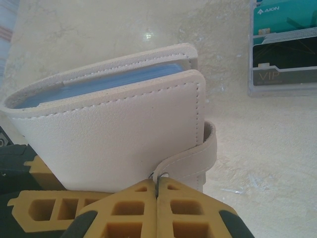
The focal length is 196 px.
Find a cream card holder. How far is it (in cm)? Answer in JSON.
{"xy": [119, 129], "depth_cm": 7.7}
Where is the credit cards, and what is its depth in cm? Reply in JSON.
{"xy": [94, 84], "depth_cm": 8.1}
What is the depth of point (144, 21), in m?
0.332
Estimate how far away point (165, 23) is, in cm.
31.3
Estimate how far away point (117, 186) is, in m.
0.102
